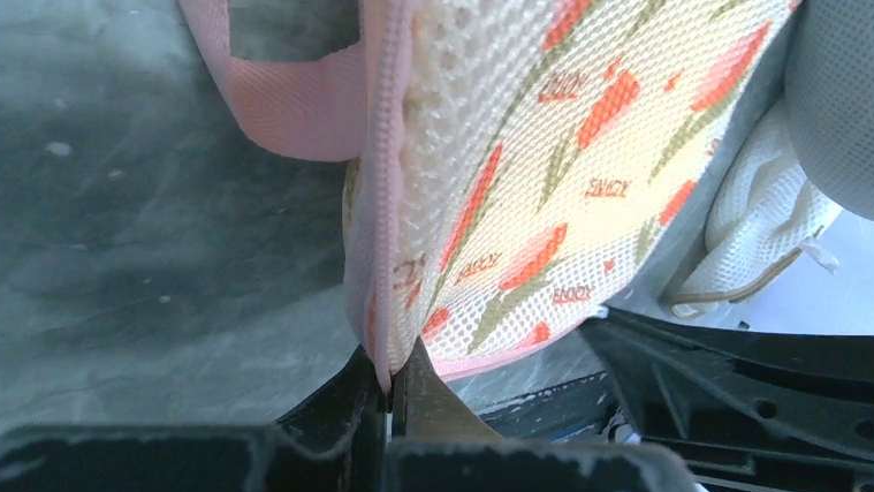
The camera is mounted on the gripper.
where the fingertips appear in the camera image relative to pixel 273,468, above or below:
above
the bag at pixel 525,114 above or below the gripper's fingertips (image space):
above
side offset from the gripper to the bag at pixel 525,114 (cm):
right by 3.2
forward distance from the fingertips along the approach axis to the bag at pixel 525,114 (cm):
2.5
